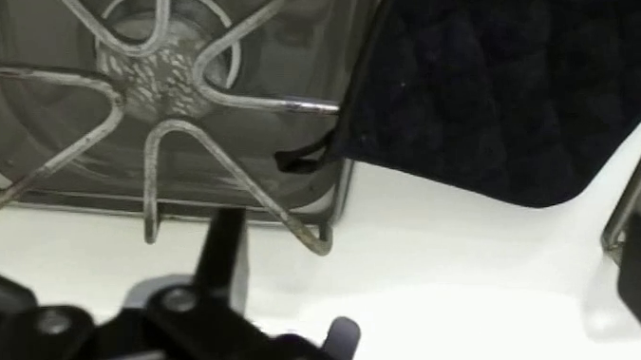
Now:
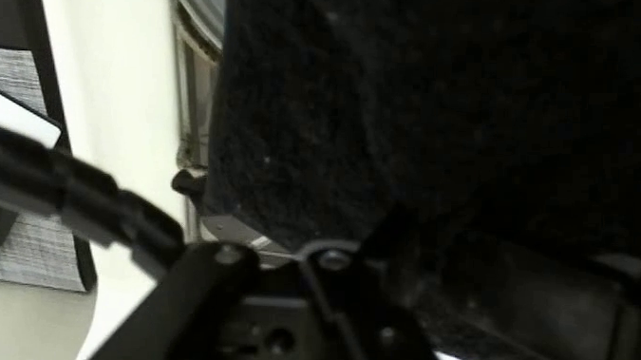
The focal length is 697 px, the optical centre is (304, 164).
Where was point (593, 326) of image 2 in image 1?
on the gripper
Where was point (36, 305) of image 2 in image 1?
out of view
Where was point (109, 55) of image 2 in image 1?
out of view
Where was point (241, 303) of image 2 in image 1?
on the gripper
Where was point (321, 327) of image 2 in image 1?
on the gripper
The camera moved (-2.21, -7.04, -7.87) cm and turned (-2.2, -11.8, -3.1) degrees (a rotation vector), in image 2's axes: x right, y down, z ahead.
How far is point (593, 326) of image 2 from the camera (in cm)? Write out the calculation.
In image 1: it moves with the camera, so can't triangulate
Depth by eye ≈ 10.4 cm
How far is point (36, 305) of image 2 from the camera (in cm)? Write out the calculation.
In image 1: out of view, so can't triangulate
Depth by eye ≈ 83.2 cm
